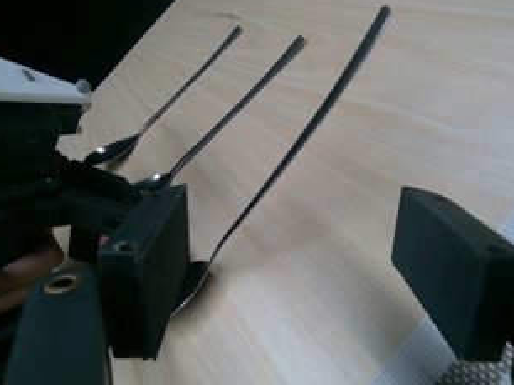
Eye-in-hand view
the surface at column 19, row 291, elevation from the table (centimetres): 3.8
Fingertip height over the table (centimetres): 5.3
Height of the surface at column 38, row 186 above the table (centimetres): 7.3
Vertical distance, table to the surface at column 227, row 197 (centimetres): 0.0
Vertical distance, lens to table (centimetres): 13.5
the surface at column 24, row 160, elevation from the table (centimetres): 8.5
